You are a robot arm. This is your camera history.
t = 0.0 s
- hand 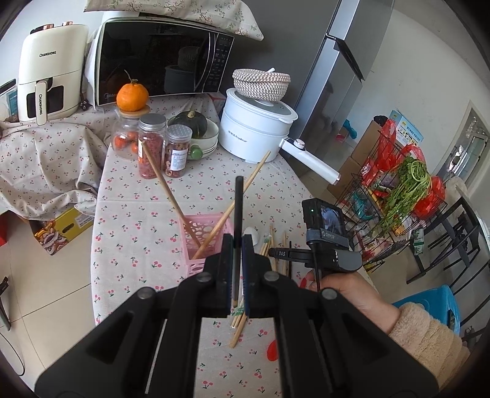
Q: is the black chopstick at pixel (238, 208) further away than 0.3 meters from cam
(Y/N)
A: N
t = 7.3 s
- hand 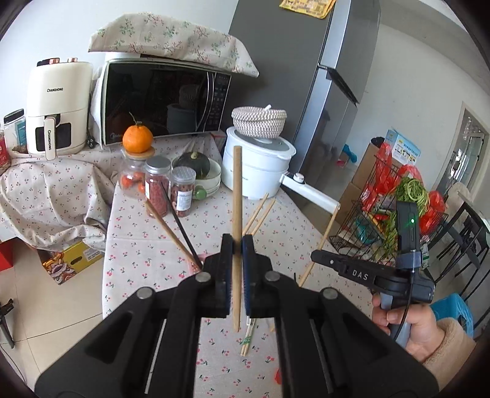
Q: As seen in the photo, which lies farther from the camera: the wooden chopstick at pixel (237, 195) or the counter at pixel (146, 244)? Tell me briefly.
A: The counter lies farther out.
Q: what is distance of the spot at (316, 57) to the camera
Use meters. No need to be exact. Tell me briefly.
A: Roughly 0.52 meters from the viewpoint.
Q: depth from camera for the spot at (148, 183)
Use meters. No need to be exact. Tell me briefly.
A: I'd estimate 0.38 meters.
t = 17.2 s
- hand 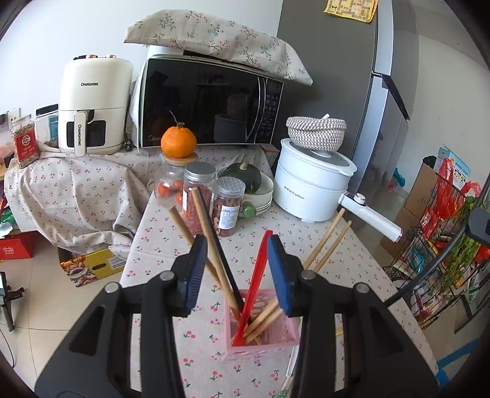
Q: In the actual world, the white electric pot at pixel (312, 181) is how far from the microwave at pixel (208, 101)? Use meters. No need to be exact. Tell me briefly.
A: Roughly 0.35 meters in a straight line.
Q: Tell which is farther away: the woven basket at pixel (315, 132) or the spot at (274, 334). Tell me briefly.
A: I think the woven basket at pixel (315, 132).
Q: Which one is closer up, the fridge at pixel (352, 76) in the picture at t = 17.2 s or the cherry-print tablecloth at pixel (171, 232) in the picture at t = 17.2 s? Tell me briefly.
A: The cherry-print tablecloth is in front.
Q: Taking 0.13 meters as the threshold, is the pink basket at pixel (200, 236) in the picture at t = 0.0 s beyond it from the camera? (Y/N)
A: Y
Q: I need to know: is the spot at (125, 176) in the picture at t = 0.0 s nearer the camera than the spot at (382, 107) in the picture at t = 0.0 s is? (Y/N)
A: Y
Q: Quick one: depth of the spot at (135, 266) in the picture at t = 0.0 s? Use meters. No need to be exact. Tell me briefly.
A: Its depth is about 0.27 meters.
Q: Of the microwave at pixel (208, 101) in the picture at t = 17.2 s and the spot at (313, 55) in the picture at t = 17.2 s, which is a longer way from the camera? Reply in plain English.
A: Looks like the spot at (313, 55) in the picture at t = 17.2 s.
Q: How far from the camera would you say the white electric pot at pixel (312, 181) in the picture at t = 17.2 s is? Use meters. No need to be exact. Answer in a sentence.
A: The white electric pot at pixel (312, 181) in the picture at t = 17.2 s sits about 0.43 meters away.
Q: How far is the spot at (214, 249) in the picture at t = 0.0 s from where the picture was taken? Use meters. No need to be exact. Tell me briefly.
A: Somewhere near 0.31 meters.
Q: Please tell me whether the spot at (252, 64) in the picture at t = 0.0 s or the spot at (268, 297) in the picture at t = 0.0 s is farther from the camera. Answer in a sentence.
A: The spot at (252, 64) in the picture at t = 0.0 s is further away.
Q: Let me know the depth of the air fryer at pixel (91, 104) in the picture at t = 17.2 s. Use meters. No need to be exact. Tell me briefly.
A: It's about 0.34 meters away.
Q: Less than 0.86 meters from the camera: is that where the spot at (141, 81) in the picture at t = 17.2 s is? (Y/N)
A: Y
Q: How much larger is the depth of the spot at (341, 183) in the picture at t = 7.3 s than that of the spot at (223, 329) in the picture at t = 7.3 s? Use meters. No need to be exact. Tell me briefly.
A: Around 1.71 meters deeper.
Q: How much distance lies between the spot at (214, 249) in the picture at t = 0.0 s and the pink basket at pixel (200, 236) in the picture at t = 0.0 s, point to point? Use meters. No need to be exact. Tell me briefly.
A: My estimate is 0.03 meters.
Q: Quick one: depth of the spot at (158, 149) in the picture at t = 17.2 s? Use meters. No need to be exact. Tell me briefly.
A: It's about 0.51 meters away.
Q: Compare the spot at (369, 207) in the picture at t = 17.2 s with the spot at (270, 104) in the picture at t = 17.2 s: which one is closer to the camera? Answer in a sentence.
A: That's the spot at (270, 104) in the picture at t = 17.2 s.
